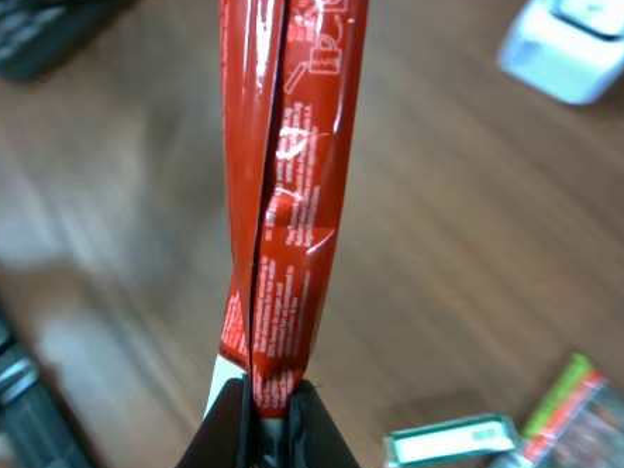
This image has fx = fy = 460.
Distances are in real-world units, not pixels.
Point (531, 217) lies at a distance from point (510, 451) of about 20.5 centimetres.
Between point (473, 222) and point (189, 2), the lens is nearest to point (473, 222).
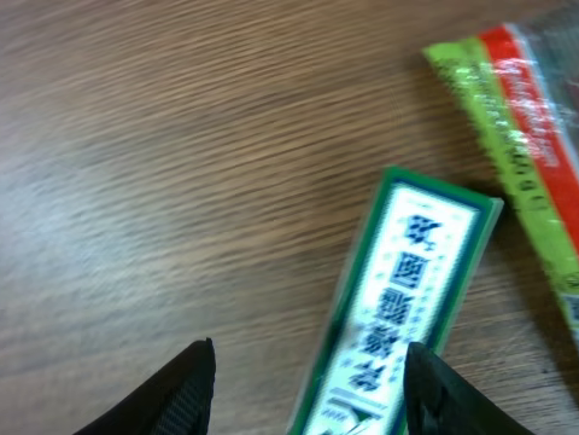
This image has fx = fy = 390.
Point (233, 358) lies at a distance from point (316, 186) of about 6.9 centimetres.
